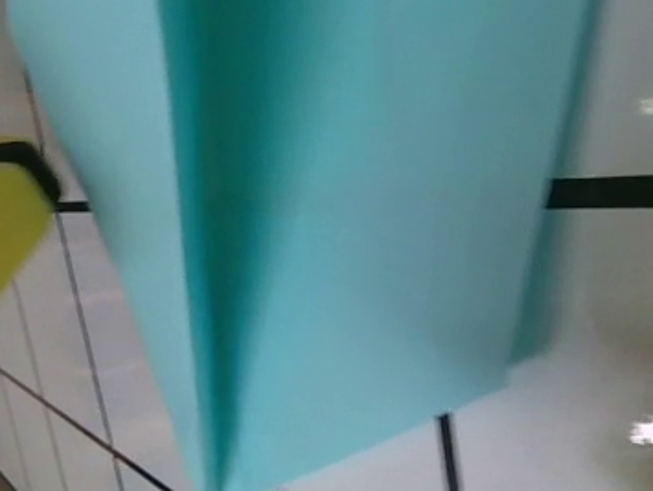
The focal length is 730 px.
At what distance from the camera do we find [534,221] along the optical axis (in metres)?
0.100

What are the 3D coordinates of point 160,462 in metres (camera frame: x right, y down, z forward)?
(-0.057, 0.075, 0.251)

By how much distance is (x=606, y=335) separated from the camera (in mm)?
95

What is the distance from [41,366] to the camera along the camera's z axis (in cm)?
36.4

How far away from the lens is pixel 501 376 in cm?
11.3

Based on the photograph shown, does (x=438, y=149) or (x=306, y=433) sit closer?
(x=438, y=149)

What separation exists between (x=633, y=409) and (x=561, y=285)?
1.9cm

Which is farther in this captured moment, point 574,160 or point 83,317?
point 83,317

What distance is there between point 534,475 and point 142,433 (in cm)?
18.1

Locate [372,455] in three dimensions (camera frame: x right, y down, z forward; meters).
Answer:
(0.009, 0.042, 0.145)

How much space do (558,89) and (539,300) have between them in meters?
0.030

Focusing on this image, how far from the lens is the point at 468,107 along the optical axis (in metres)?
0.099

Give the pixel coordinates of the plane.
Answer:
(328, 94)

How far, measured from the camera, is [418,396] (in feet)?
0.411

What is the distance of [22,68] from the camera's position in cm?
27.4

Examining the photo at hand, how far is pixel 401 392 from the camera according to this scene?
0.128 metres

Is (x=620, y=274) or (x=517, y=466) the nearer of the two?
(x=620, y=274)

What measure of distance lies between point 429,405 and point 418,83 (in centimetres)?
5.5
